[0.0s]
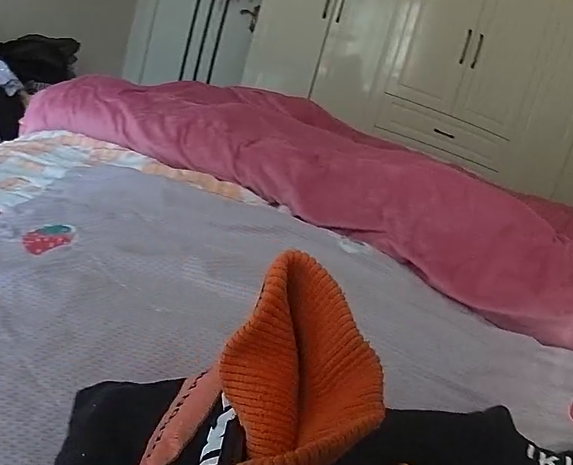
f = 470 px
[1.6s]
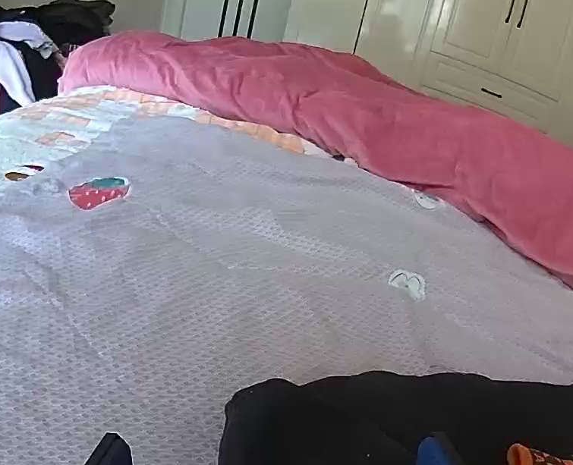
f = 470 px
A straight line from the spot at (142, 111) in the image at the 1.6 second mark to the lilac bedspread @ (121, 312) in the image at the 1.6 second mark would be 0.5 metres long.
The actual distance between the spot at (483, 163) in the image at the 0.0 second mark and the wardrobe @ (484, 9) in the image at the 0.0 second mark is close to 0.9 metres.
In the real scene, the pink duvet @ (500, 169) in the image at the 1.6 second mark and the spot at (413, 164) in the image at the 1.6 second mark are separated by 0.1 metres, point to point.
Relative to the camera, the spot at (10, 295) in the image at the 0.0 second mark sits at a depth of 0.3 metres.
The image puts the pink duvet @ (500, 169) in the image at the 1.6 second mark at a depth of 0.6 metres.
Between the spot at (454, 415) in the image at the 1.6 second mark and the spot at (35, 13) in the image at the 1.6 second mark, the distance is 2.1 metres.
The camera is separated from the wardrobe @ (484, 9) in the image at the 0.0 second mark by 2.3 metres.
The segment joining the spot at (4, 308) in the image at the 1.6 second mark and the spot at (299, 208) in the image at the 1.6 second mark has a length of 0.3 metres.
